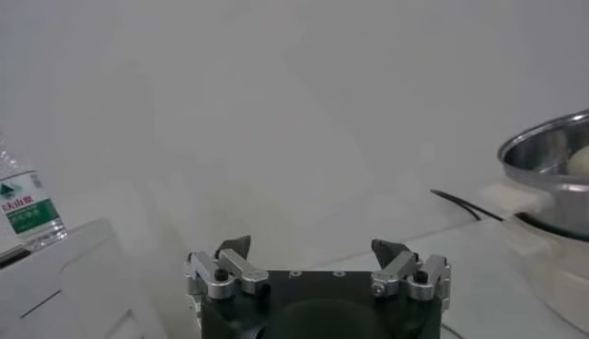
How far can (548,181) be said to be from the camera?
327 mm

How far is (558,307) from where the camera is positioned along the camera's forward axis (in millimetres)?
380

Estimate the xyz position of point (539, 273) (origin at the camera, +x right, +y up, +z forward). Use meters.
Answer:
(0.314, -0.126, 0.385)

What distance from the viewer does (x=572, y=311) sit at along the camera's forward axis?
361mm

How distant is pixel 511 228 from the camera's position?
0.390 meters

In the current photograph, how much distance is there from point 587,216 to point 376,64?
1.443 ft

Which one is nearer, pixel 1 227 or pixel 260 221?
pixel 1 227

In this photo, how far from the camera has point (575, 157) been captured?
43.4cm

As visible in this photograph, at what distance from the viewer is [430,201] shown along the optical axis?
686 mm

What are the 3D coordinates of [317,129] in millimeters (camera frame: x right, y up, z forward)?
(49, 98, 661)

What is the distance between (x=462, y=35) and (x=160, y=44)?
24.68 inches

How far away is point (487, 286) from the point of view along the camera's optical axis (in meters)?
0.498

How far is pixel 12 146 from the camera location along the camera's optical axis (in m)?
0.707

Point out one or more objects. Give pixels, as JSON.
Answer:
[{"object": "water bottle", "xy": [23, 207]}]

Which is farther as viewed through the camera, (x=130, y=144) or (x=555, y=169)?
(x=130, y=144)

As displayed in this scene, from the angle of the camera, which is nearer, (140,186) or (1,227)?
(1,227)

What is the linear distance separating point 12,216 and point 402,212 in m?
0.741

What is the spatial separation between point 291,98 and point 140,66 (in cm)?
33.4
